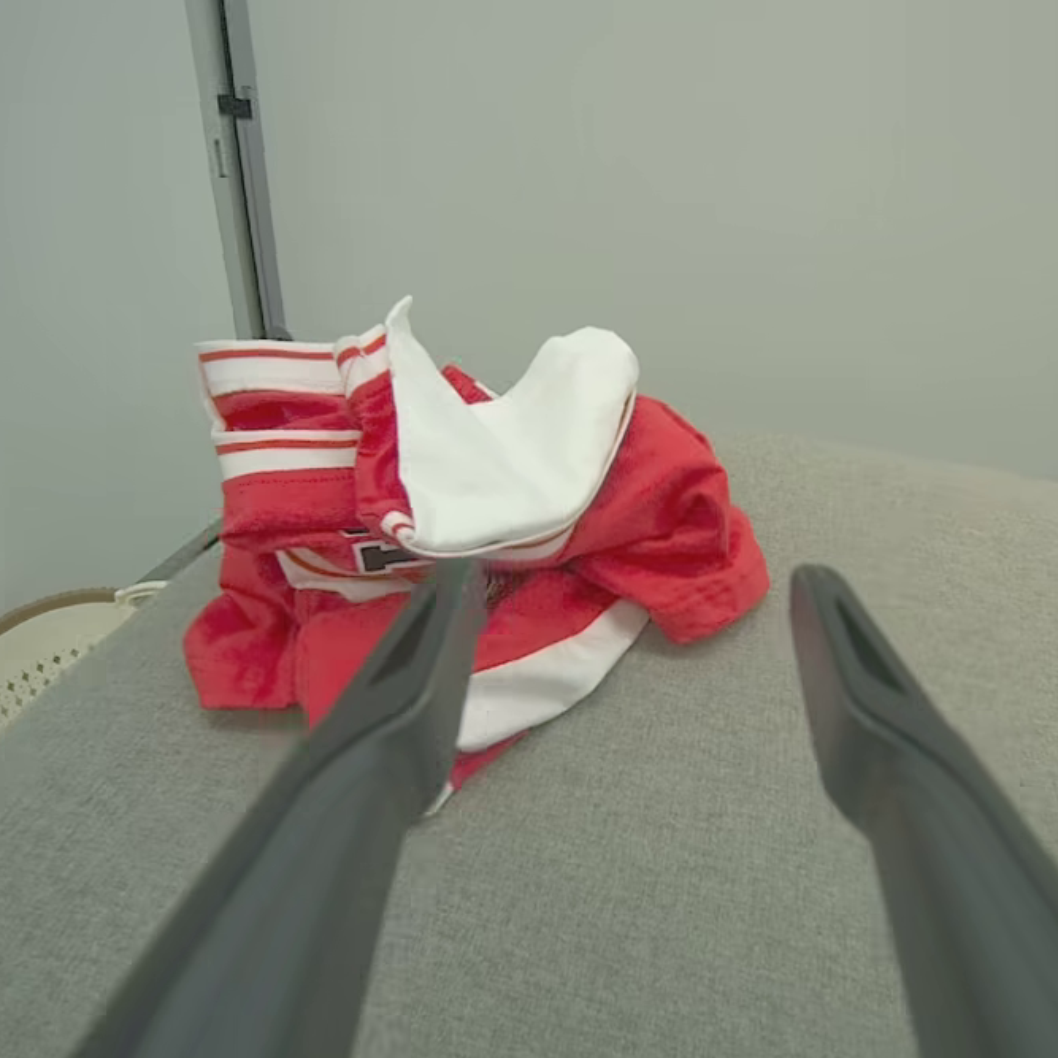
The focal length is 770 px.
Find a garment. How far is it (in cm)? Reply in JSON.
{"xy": [398, 470], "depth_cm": 25.7}
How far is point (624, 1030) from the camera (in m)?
0.207
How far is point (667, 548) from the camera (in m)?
0.308
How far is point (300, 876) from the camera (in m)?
0.064
